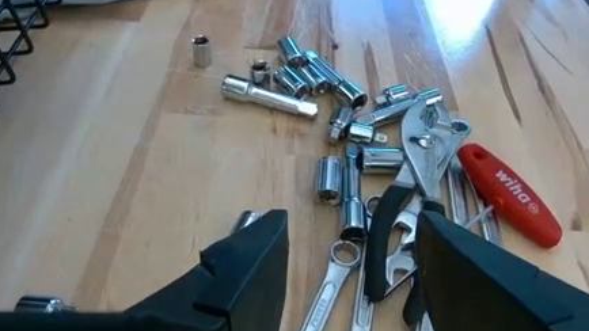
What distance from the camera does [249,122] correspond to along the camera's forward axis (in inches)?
12.25

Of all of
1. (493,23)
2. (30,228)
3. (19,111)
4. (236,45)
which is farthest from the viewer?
(493,23)

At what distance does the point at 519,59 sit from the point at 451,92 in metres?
0.09

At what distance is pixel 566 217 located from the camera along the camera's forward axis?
0.911ft

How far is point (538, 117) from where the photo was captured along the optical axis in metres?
0.34

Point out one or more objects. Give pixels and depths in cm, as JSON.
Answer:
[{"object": "red-handled screwdriver", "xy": [513, 196], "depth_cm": 26.1}]

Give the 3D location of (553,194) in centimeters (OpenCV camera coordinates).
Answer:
(17.2, 1.9, 28.9)

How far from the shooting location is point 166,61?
1.140ft

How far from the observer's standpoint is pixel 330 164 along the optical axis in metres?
0.28

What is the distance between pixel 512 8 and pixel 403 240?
0.33 m

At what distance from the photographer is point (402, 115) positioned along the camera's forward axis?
1.036 ft

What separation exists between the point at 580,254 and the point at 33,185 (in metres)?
0.33

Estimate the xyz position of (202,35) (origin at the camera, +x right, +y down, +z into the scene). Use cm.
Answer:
(-7.1, -10.1, 34.1)

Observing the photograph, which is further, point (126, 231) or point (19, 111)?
point (19, 111)

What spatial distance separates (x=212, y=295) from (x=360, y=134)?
0.24 meters

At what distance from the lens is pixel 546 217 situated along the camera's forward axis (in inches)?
10.07

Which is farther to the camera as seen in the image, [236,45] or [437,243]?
[236,45]

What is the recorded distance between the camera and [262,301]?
80 mm
